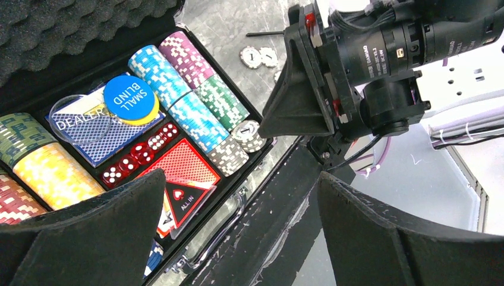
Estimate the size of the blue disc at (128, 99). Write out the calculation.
True span ≈ 5.0 cm
Edges: (128, 75), (128, 120)
Apparent span = 120 - 75 = 45 px
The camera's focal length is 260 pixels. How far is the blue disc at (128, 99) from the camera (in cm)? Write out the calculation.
Distance = focal length · true span / apparent span = 260 · 5.0 / 45 = 28.9 cm
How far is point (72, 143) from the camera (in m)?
0.24
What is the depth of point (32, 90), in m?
0.23
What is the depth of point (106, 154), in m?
0.26
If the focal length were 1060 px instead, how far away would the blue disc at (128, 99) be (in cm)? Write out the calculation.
Distance = focal length · true span / apparent span = 1060 · 5.0 / 45 = 117.8 cm
